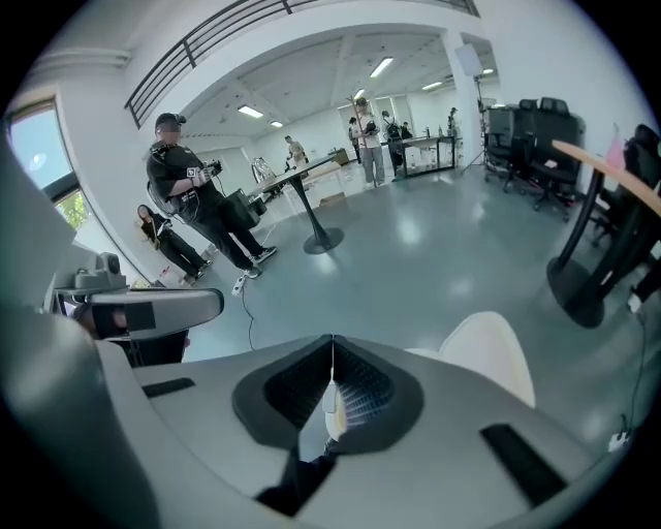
- depth of the spot at (400, 211): 1.46 meters
- the spot at (446, 199)/the spot at (241, 165) farther from lens: the spot at (241, 165)
- the round pedestal table near (316, 222) distance to camera: 1.40 meters
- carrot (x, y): no carrot visible
